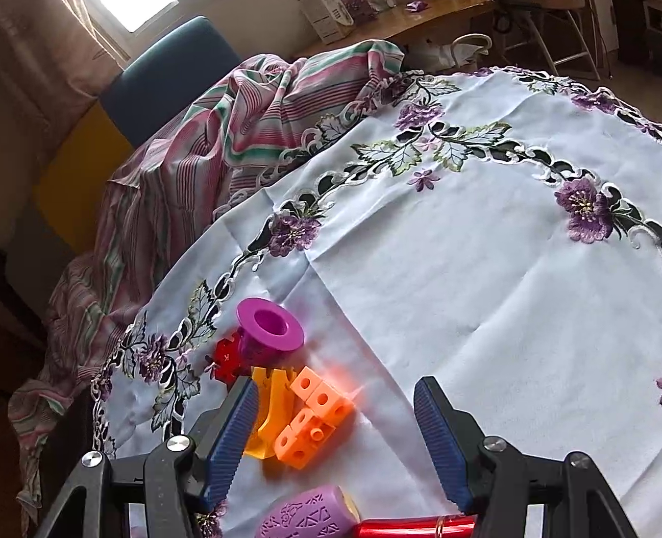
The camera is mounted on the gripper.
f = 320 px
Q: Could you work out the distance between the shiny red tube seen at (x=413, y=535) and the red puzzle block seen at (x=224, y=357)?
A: 21.1 cm
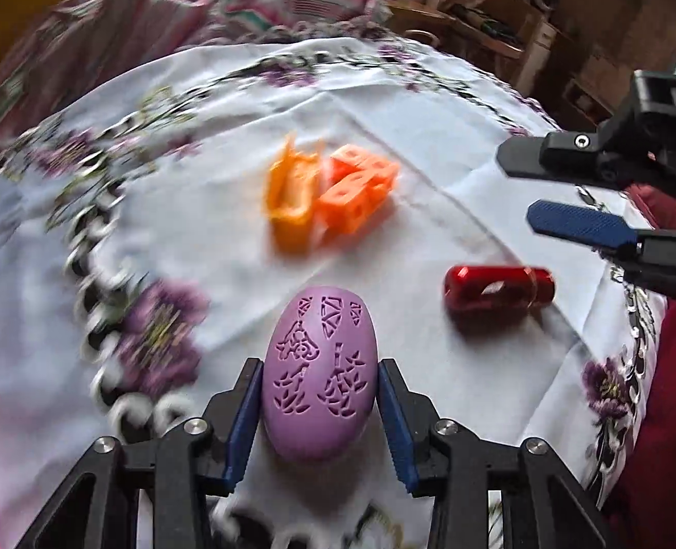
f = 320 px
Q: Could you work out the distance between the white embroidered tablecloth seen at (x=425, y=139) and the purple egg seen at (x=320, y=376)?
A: 23.6 cm
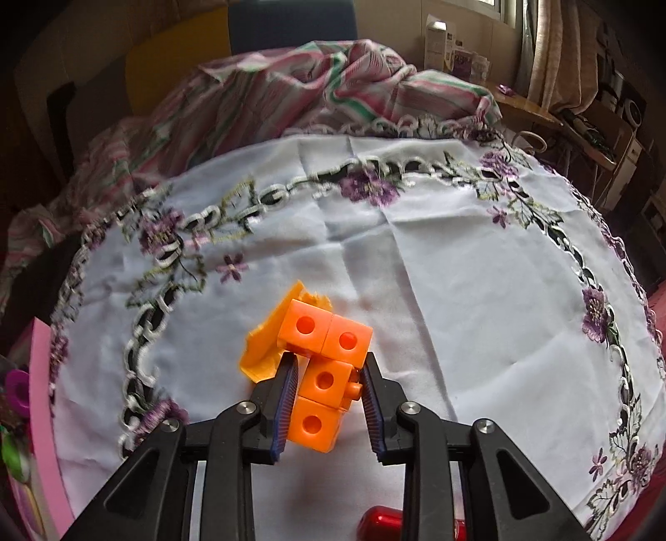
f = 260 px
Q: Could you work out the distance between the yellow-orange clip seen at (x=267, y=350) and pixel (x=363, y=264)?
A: 9.7 cm
